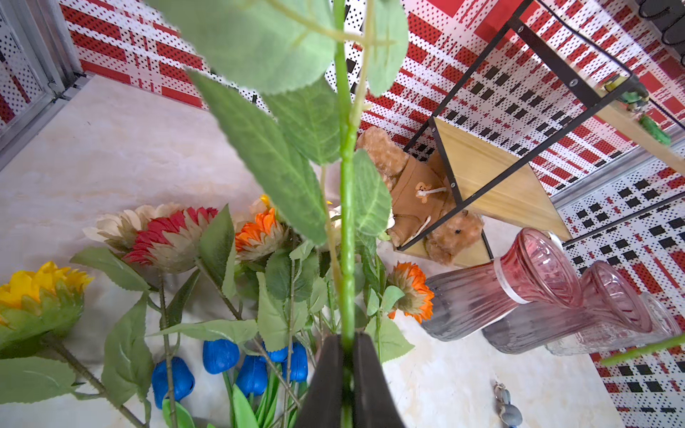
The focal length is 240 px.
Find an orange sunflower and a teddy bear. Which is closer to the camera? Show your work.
Orange sunflower: pixel (407, 277), depth ≈ 37.5 cm
Teddy bear: pixel (415, 180), depth ≈ 46.6 cm
Comparison: 37.5 < 46.6
Closer: orange sunflower
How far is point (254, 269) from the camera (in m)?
0.325
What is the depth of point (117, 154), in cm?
35.1
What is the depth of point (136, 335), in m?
0.247
